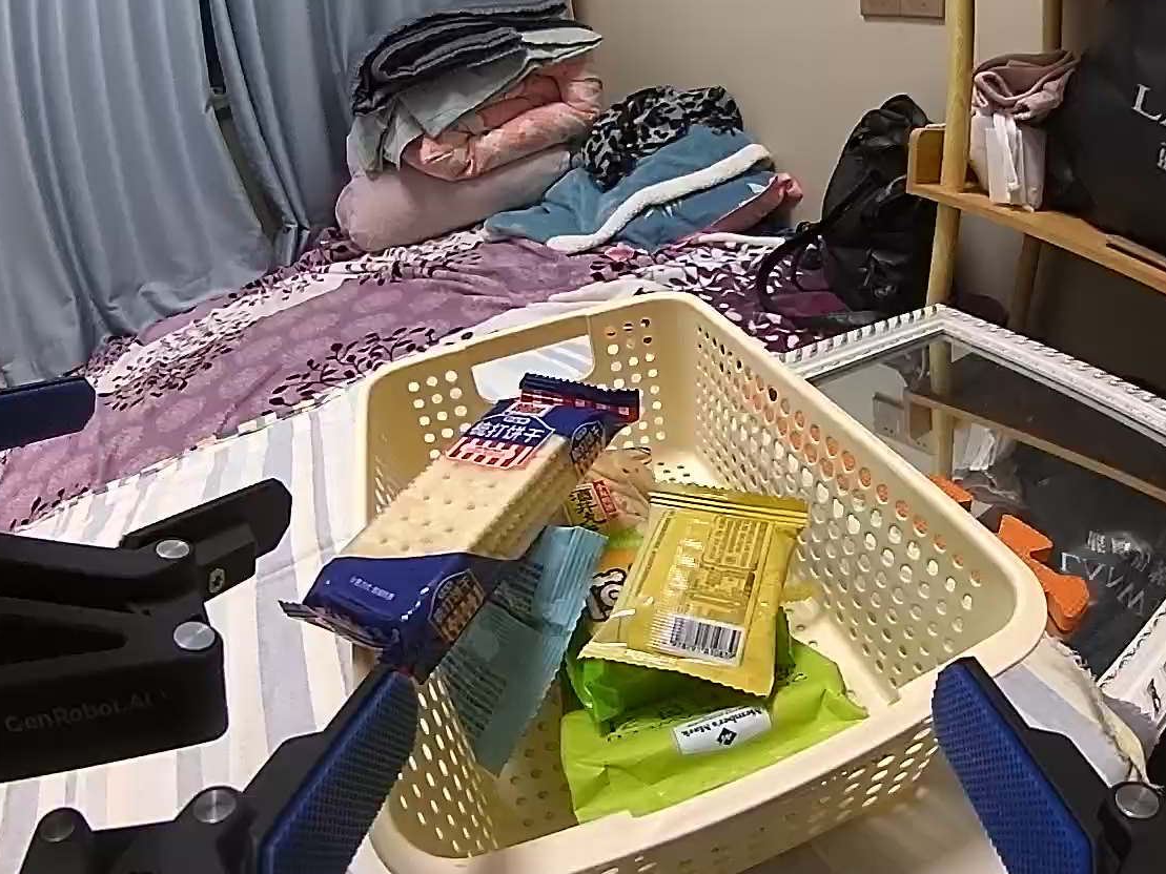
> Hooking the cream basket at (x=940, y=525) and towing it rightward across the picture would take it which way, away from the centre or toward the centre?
away from the centre
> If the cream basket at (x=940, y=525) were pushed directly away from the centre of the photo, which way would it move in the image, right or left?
right
